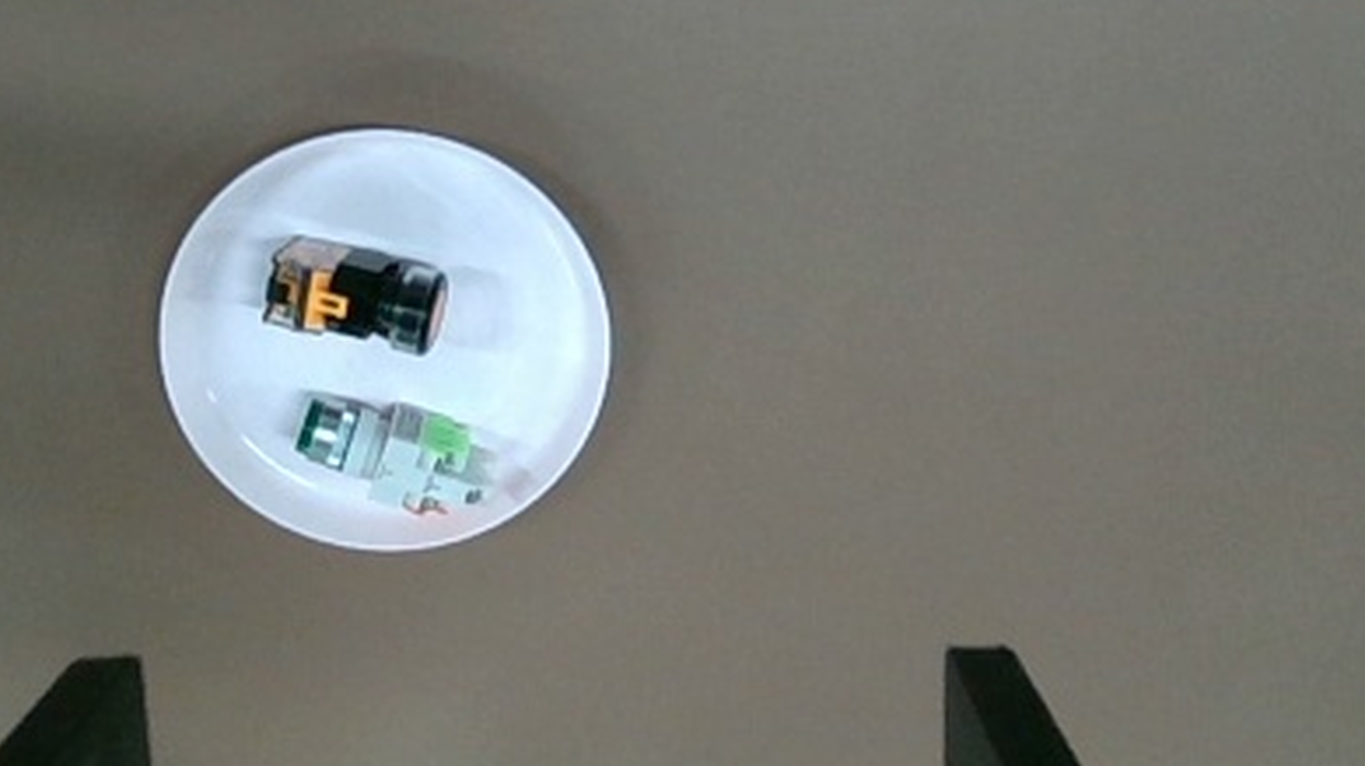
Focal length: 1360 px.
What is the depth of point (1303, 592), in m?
0.634
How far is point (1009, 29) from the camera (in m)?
0.558
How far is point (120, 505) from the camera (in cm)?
58.3
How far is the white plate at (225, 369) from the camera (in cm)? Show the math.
True size ≈ 18.4 cm
Opposite edges: (159, 341), (610, 341)
Apparent size = 610 − 159 = 451 px
Depth = focal length × true size ÷ apparent size = 1360 × 18.4 ÷ 451 = 55.5 cm
